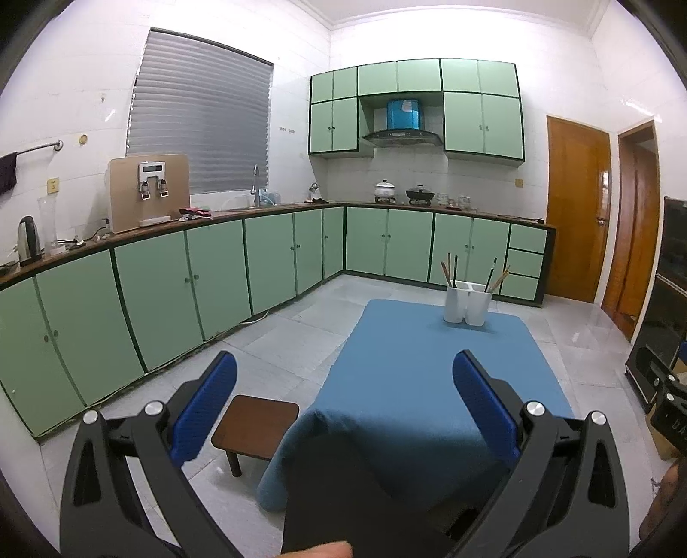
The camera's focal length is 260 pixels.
Operator: is the point at (302, 190) more distant from the lens than the point at (178, 178)
Answer yes or no.
Robot: yes
Operator: Range to the point at (409, 223)? Tell me briefly.
Robot: Looks like 246 cm.
Operator: Say the depth of the point at (409, 167). Tell me briefly.
Robot: Estimated at 278 cm.
Operator: Tell me the distance between the camera and the point at (272, 355). Answer in a sentence.
Robot: I'd estimate 147 cm.
Operator: Relative to the camera, is the point at (440, 204) nearer than the point at (341, 262)? Answer yes or no.
Robot: yes
